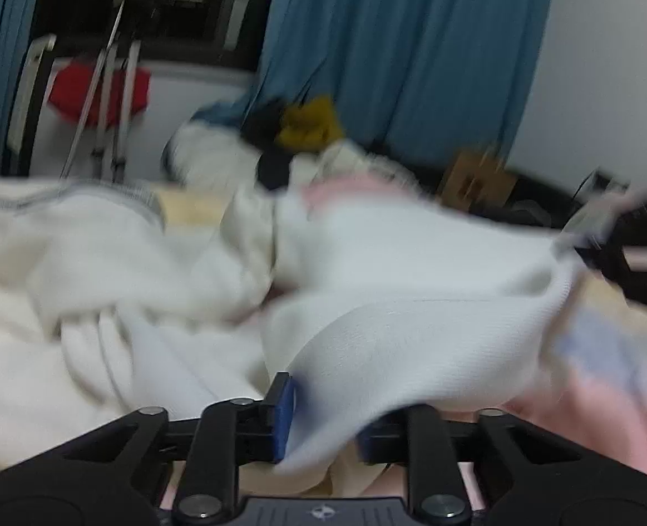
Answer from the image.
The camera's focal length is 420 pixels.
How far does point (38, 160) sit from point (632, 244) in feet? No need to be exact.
6
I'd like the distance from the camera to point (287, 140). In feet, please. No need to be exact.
4
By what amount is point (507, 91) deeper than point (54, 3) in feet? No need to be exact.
2
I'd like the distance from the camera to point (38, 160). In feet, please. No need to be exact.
5
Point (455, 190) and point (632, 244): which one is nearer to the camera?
point (632, 244)
